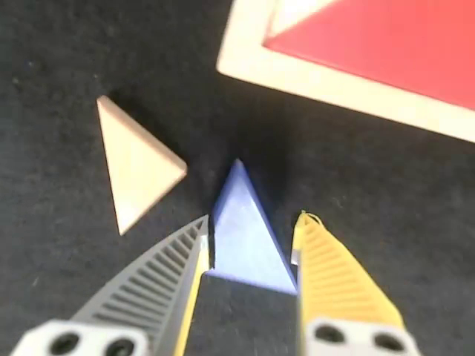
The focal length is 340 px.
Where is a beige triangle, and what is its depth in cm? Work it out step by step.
Location: (137, 165)
Endpoints: (107, 166), (175, 154)
Apparent size = √((175 − 107)² + (166 − 154)²) = 69 px
Real size ≈ 2.2 cm
Distance from the camera = focal length × real size / apparent size = 340 × 2.2 / 69 = 10.8 cm
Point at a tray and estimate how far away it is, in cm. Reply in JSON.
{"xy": [326, 78], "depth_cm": 10.0}
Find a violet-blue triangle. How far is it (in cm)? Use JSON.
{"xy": [244, 237], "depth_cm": 12.9}
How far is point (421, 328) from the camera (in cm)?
16.4
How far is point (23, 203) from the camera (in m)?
0.117
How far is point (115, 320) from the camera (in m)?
0.078
